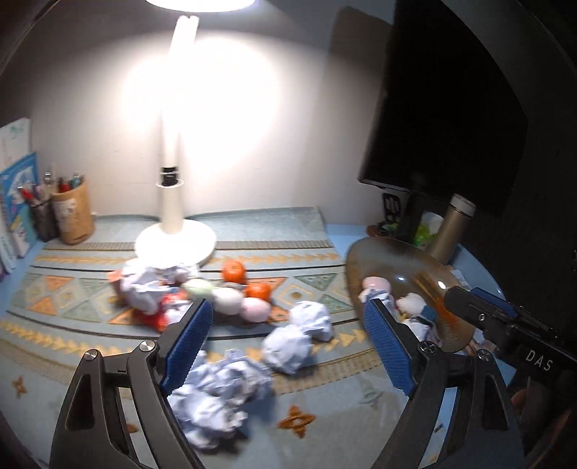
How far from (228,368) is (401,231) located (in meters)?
0.481

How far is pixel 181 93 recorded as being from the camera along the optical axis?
12.61 inches

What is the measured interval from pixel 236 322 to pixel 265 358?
0.074 metres

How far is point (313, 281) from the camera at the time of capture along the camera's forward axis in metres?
0.391

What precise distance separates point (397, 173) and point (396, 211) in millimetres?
163

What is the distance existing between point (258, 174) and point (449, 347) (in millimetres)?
504

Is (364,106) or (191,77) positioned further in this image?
(364,106)

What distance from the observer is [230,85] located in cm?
33.9

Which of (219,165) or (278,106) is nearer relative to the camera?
(278,106)

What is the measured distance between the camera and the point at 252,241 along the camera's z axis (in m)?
0.457

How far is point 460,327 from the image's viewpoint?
285 mm

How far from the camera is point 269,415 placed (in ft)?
0.619

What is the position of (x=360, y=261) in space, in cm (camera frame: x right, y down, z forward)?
(14.0, 3.8, 39.5)

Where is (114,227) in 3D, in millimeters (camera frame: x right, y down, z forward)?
(-393, -29, 397)

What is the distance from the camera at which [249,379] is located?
0.559ft

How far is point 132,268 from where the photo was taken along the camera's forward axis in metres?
0.231
